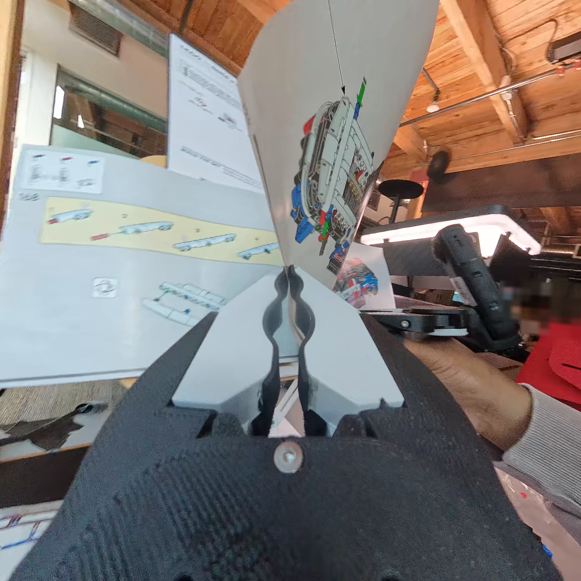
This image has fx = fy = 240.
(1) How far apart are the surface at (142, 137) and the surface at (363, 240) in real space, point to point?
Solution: 4729 mm.
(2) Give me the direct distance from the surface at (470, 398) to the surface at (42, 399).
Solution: 806 mm.
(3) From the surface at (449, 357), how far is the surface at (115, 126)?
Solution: 5290 mm.
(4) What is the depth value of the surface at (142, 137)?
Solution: 3857 mm.
